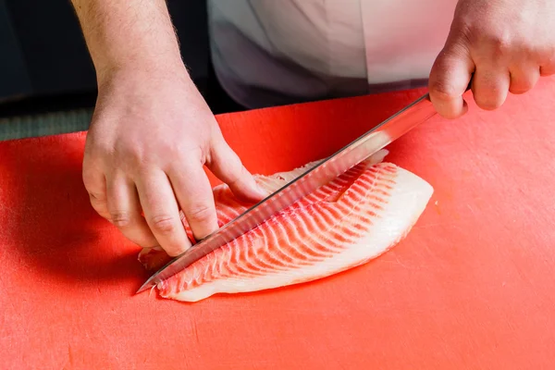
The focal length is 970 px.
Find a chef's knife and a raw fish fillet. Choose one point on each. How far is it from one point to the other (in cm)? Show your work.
Chef's knife: at (303, 185), depth ≈ 68.7 cm
Raw fish fillet: at (302, 233), depth ≈ 68.0 cm
Offset across the image ≈ 3.4 cm
Depth offset = 68.7 − 68.0 = 0.7 cm
Total distance = √(offset across the image² + depth offset²) = √(3.4² + 0.7²) = 3.5 cm
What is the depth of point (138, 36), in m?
0.676
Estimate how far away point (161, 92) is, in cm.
65.2
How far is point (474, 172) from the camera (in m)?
0.721
